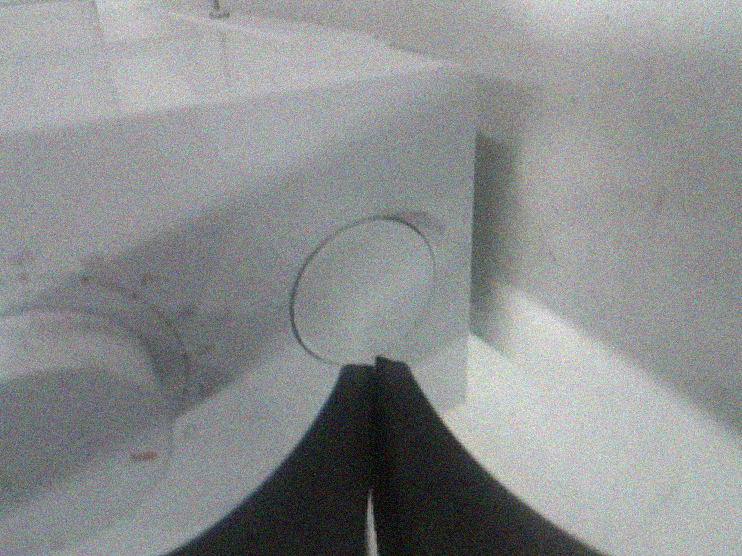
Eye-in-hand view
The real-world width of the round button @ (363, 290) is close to 1.4 in.
